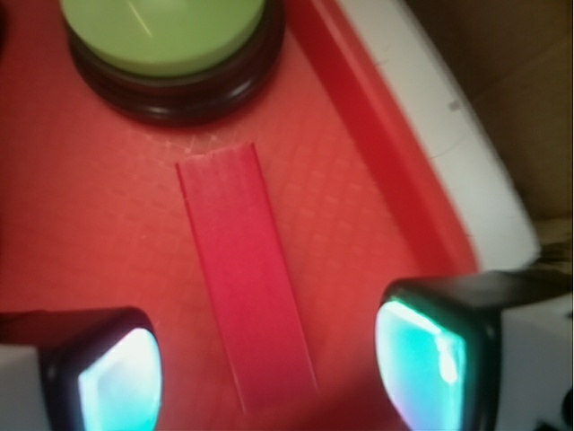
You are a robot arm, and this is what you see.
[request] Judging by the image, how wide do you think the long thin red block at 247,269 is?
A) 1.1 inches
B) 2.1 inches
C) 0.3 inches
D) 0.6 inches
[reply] A) 1.1 inches
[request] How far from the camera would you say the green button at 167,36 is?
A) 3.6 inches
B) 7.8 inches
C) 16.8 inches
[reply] A) 3.6 inches
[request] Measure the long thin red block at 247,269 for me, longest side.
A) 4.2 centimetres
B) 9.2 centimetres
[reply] B) 9.2 centimetres
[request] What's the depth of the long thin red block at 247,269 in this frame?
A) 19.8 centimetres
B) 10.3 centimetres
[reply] B) 10.3 centimetres
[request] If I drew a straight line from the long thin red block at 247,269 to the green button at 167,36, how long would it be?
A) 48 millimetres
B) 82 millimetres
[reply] B) 82 millimetres
